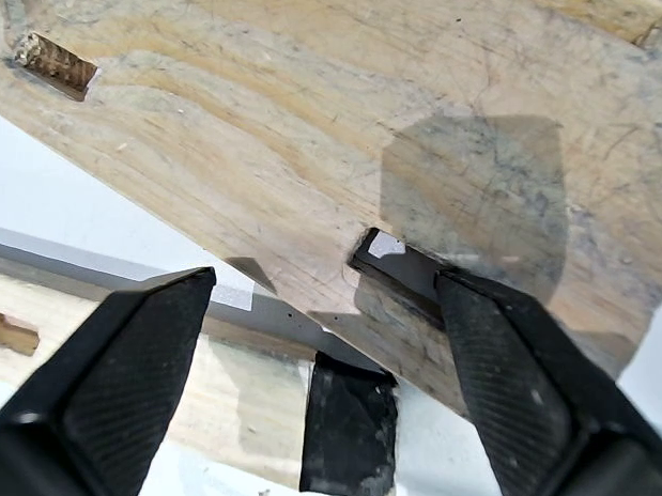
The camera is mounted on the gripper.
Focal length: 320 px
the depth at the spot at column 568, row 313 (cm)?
9 cm
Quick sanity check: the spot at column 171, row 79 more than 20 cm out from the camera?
Nope
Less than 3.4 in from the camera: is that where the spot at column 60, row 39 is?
Nope
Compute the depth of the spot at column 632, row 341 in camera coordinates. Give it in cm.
8 cm
